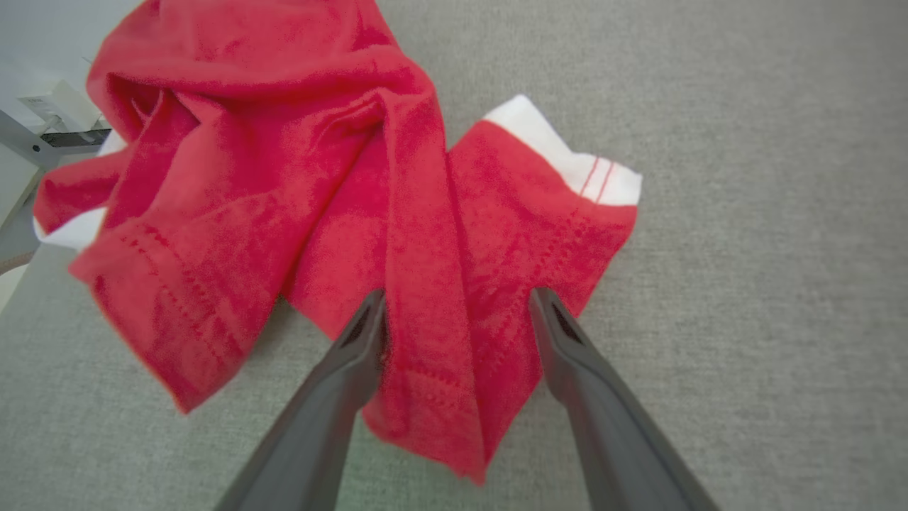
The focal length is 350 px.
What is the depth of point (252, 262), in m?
0.096
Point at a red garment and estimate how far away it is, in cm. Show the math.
Location: (285, 189)
Opposite edges: (217, 390), (411, 62)
Size in pixels = √((411 - 217)² + (390 - 62)²) = 381 px
Physical size ≈ 11.4 cm
Distance = focal length · physical size / size in pixels = 350 · 11.4 / 381 = 10.5 cm
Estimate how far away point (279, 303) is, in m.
0.119
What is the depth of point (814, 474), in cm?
7.9
